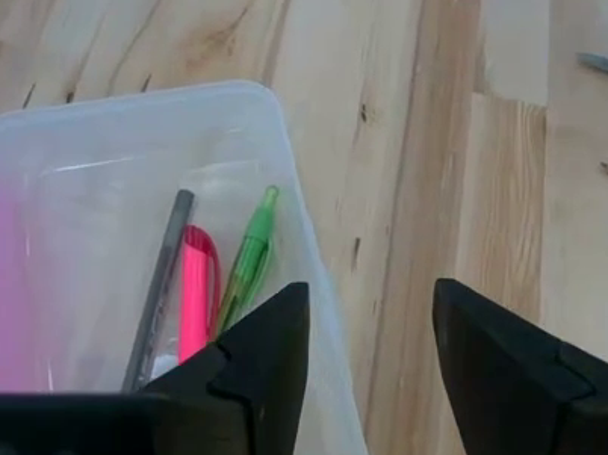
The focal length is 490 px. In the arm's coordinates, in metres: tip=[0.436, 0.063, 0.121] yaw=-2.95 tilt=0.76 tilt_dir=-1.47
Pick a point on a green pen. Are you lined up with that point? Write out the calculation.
Green pen: at (247, 251)
Spot straight below the gripper: (330, 368)
Gap right in the picture ≈ -0.040 m
Gap up in the picture ≈ 0.050 m
Picture right, in the arm's axes = (cos(yaw), sin(yaw)) = (cos(-2.95), sin(-2.95)) = (-0.982, -0.190)
Picture up, in the arm's axes = (-sin(yaw), cos(yaw)) = (0.190, -0.982)
Move = gap right × picture right + gap up × picture up = -0.040 × (-0.982, -0.190) + 0.050 × (0.190, -0.982) = (0.049, -0.042) m
Goal = tip + move = (0.436, 0.063) + (0.049, -0.042) = (0.485, 0.021) m
Length of the move = √(0.049² + (-0.042)²) = 0.065 m
Lined up (within 0.02 m)? 0.065 ≥ 0.02, so no
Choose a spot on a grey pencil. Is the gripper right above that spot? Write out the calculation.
Grey pencil: at (159, 290)
Spot straight below the gripper: (330, 368)
Gap right in the picture ≈ -0.078 m
Gap up in the picture ≈ 0.032 m
Picture right, in the arm's axes = (cos(yaw), sin(yaw)) = (cos(-2.95), sin(-2.95)) = (-0.982, -0.190)
Picture up, in the arm's axes = (-sin(yaw), cos(yaw)) = (0.190, -0.982)
Move = gap right × picture right + gap up × picture up = -0.078 × (-0.982, -0.190) + 0.032 × (0.190, -0.982) = (0.083, -0.017) m
Goal = tip + move = (0.436, 0.063) + (0.083, -0.017) = (0.519, 0.046) m
Length of the move = √(0.083² + (-0.017)²) = 0.085 m
Lined up (within 0.02 m)? 0.085 ≥ 0.02, so no
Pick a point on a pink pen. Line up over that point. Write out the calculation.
Pink pen: at (195, 283)
Spot straight below the gripper: (330, 368)
Gap right in the picture ≈ -0.061 m
Gap up in the picture ≈ 0.034 m
Picture right, in the arm's axes = (cos(yaw), sin(yaw)) = (cos(-2.95), sin(-2.95)) = (-0.982, -0.190)
Picture up, in the arm's axes = (-sin(yaw), cos(yaw)) = (0.190, -0.982)
Move = gap right × picture right + gap up × picture up = -0.061 × (-0.982, -0.190) + 0.034 × (0.190, -0.982) = (0.066, -0.022) m
Goal = tip + move = (0.436, 0.063) + (0.066, -0.022) = (0.502, 0.041) m
Length of the move = √(0.066² + (-0.022)²) = 0.070 m
Already lined up (within 0.02 m)? 0.070 ≥ 0.02, so no
